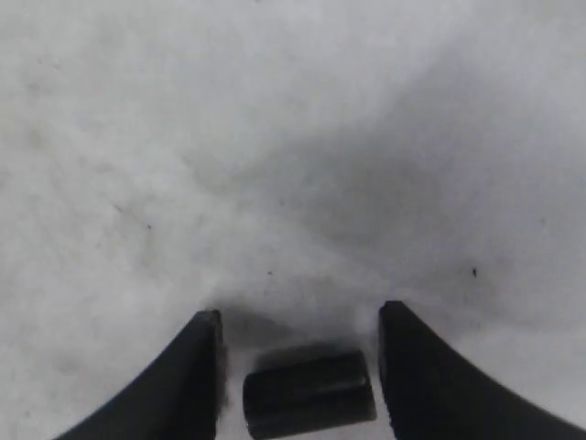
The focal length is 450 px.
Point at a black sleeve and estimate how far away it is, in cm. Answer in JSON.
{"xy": [309, 395], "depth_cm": 12.3}
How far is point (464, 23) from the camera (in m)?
0.08
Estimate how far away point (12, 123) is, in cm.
9.1
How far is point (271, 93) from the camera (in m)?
0.09
